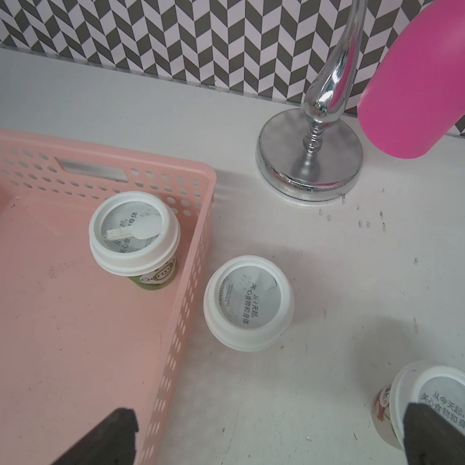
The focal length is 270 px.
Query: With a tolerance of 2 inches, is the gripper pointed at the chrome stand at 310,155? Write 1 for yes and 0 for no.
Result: 0
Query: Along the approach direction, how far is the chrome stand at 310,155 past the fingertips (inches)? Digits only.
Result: 13.0
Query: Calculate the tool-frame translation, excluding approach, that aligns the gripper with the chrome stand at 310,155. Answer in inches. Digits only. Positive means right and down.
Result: 3.0, -1.4
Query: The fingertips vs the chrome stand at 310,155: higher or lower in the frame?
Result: lower
